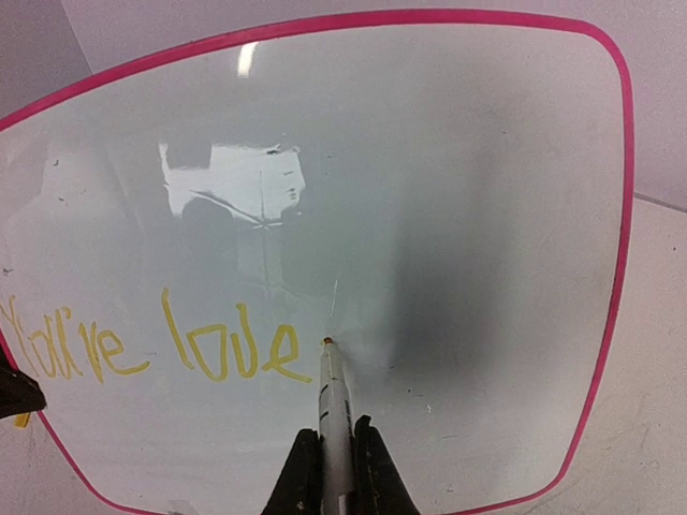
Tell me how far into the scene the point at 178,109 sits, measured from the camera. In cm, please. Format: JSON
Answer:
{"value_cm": 12.7}
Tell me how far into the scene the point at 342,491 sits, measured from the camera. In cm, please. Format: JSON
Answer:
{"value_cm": 6.7}
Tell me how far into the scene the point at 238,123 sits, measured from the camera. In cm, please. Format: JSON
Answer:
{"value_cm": 12.9}
